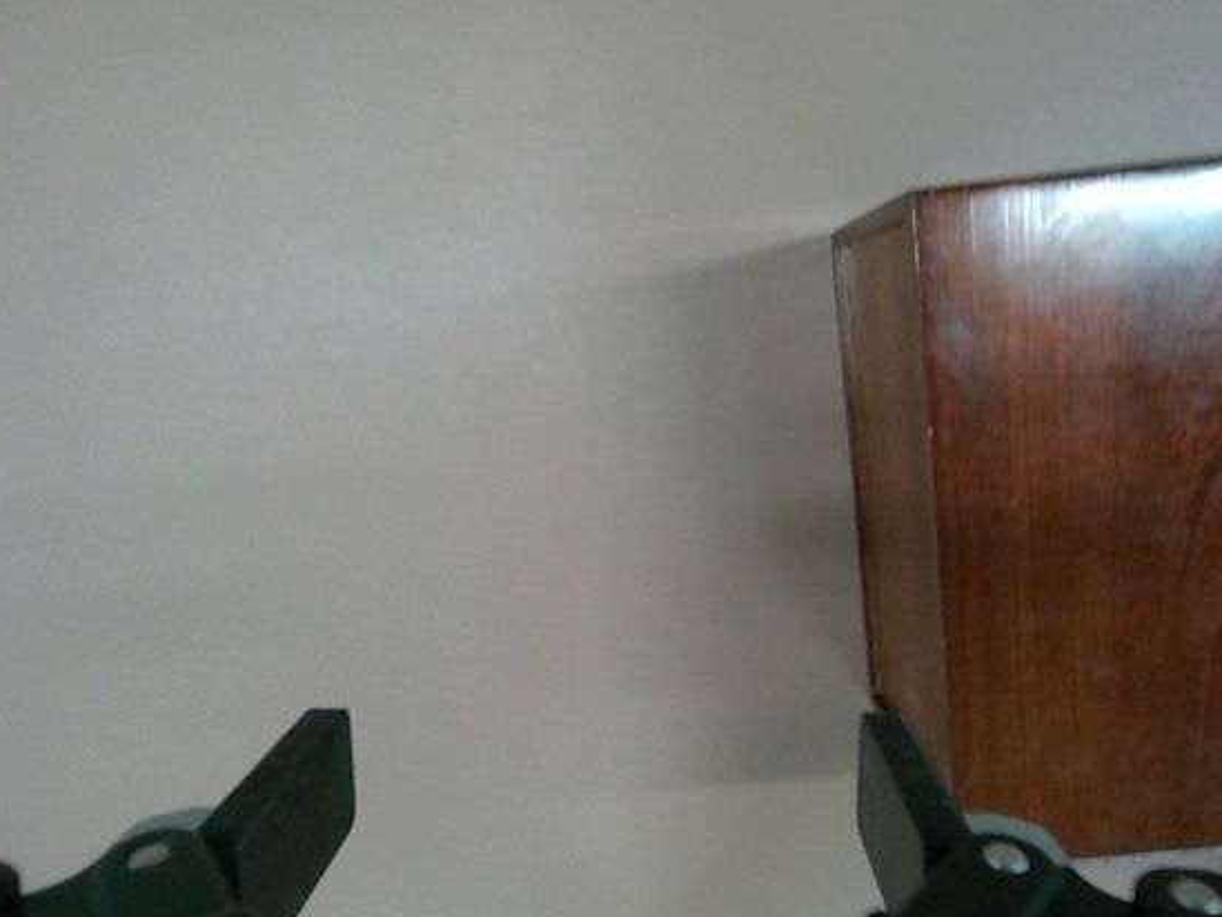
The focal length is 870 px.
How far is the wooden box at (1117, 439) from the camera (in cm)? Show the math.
Actual size ≈ 33.5 cm
Opposite edges: (1096, 177), (1150, 850)
Apparent size = √((1150 − 1096)² + (850 − 177)²) = 675 px
Depth = focal length × actual size ÷ apparent size = 870 × 33.5 ÷ 675 = 43.2 cm
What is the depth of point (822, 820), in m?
0.66
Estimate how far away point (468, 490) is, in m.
0.64
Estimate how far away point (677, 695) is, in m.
0.65
